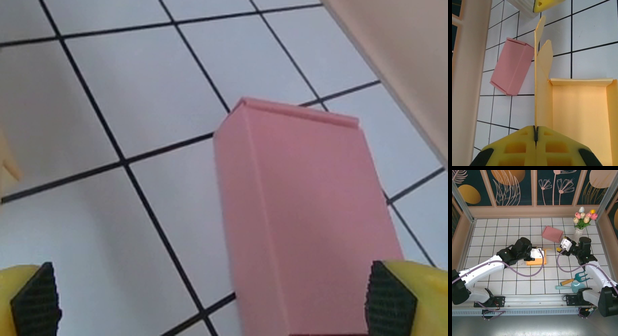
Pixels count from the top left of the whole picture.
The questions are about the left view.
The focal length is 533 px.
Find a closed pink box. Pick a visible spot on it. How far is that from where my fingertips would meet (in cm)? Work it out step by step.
Where the fingertips would meet: at (213, 294), depth ≈ 9.3 cm
Closed pink box: at (303, 220), depth ≈ 31.1 cm
Forward = object depth − fingertip depth = 31.1 − 9.3 = 21.8 cm
Right of the fingertips ≈ 5.8 cm
Down from the fingertips ≈ 3.7 cm
Distance = √(forward² + right² + down²) = √(21.8² + 5.8² + 3.7²) = 22.9 cm
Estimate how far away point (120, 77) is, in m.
0.365
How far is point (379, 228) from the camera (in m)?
0.338
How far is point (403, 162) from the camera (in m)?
0.461
